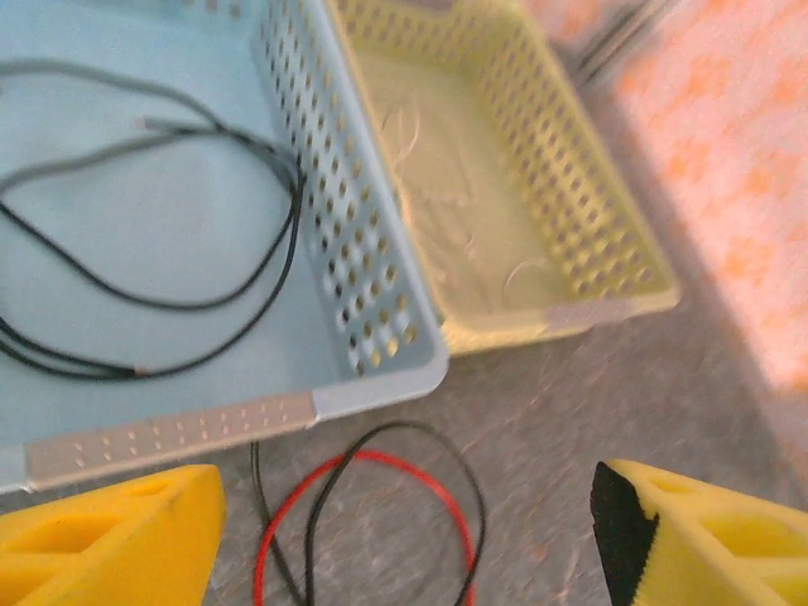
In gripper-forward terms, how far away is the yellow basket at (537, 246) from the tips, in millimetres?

Estimated 322 mm.

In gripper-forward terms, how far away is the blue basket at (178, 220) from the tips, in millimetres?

Estimated 183 mm.

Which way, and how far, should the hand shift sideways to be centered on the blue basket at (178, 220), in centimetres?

Around 12.0 cm left.

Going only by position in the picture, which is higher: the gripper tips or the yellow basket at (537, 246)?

In the picture, the yellow basket at (537, 246) appears higher than the gripper tips.

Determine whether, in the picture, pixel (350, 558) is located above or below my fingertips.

Pixel (350, 558) appears below the fingertips in the picture.

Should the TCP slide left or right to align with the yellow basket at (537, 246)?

Should be right.

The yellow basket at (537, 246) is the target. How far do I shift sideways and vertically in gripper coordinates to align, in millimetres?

Move 109 mm right and 64 mm down.

